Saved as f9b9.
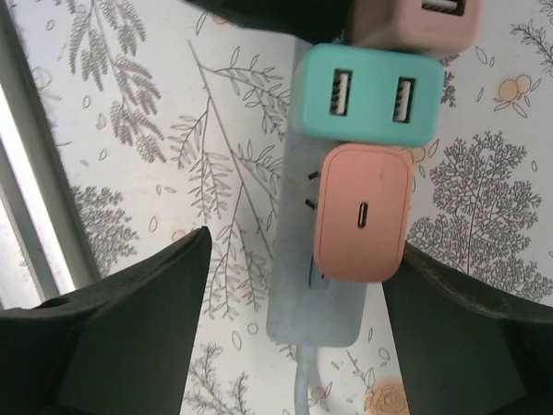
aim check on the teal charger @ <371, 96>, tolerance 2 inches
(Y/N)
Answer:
N.
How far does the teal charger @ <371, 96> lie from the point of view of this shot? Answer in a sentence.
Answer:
The z-distance from the camera to the teal charger @ <371, 96> is 4 inches.
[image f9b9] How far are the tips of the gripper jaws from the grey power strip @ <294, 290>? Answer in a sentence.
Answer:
The grey power strip @ <294, 290> lies roughly 1 inch from the fingertips.
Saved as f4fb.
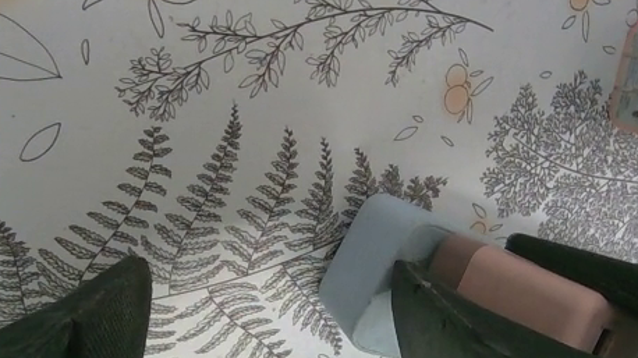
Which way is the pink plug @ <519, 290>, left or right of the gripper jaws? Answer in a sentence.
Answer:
With the gripper as reference, the pink plug @ <519, 290> sits to the right.
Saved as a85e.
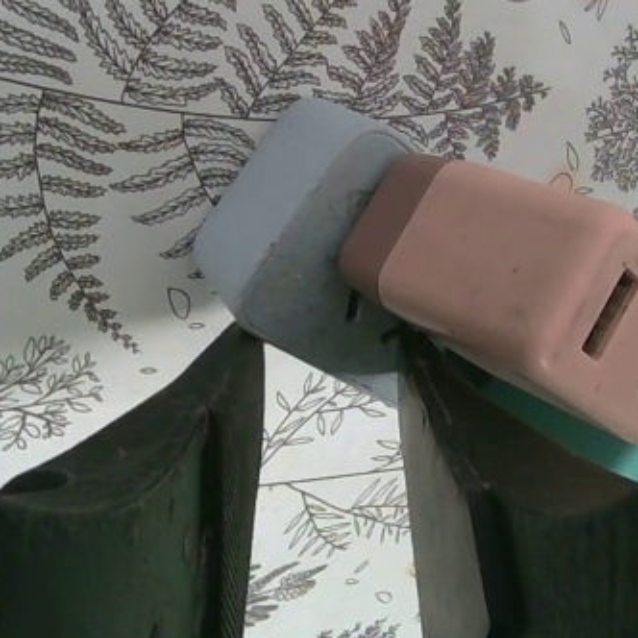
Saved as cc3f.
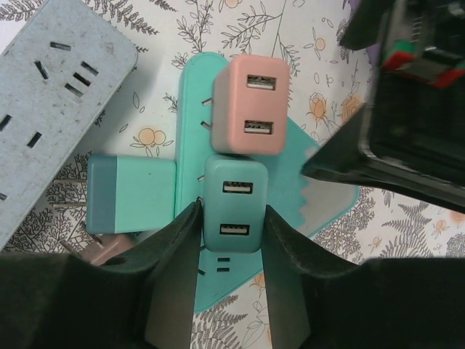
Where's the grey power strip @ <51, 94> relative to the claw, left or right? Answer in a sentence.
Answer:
The grey power strip @ <51, 94> lies to the gripper's left.
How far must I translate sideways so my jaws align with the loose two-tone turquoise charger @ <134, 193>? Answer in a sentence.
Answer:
The lateral shift required before the jaws line up with the loose two-tone turquoise charger @ <134, 193> is 2 inches to the left.
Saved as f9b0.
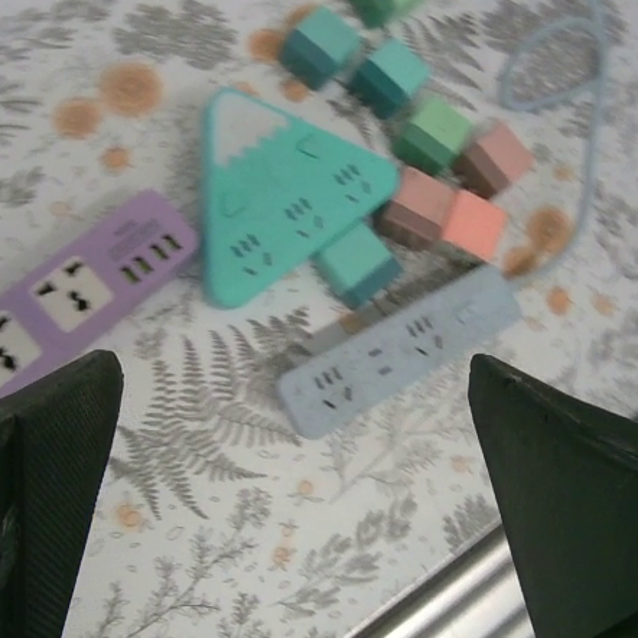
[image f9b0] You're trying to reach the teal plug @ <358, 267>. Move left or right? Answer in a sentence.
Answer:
Relative to the end effector, the teal plug @ <358, 267> falls on the right.
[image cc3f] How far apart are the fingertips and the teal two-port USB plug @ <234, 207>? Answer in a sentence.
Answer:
Measured at the fingertips, my distance to the teal two-port USB plug @ <234, 207> is 1 inch.
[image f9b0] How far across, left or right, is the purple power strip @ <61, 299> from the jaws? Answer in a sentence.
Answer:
To be in line with the purple power strip @ <61, 299>, the fingertips should slide 5 inches to the left.
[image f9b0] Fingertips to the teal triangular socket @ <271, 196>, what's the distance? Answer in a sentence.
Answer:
The separation between the fingertips and the teal triangular socket @ <271, 196> measures 9 inches.
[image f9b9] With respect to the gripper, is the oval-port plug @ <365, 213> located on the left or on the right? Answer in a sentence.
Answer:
With respect to the fingers, the oval-port plug @ <365, 213> is located on the right.
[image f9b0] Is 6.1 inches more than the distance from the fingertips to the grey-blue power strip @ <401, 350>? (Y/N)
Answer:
N.
